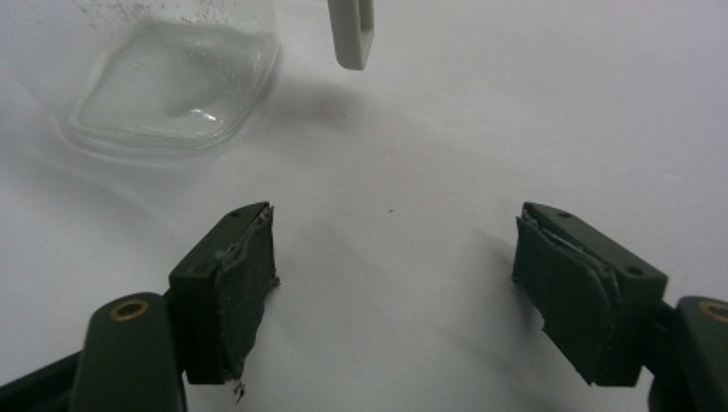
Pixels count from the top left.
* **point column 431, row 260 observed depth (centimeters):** 11.0
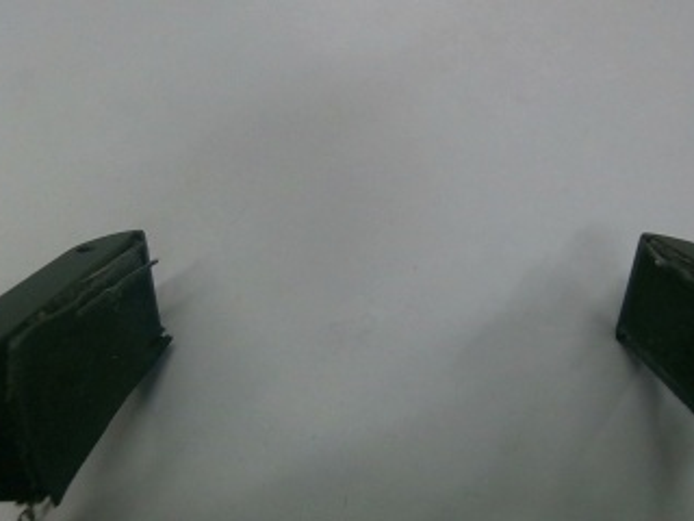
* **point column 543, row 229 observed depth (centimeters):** 10.5
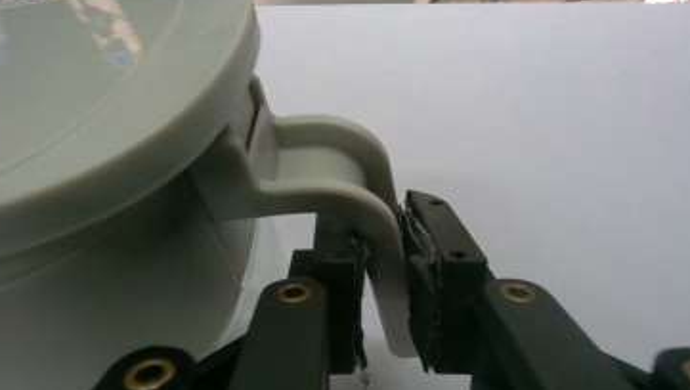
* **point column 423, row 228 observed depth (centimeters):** 9.0
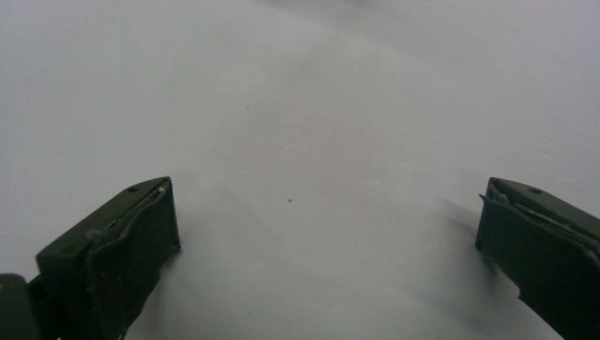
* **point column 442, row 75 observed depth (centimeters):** 13.1
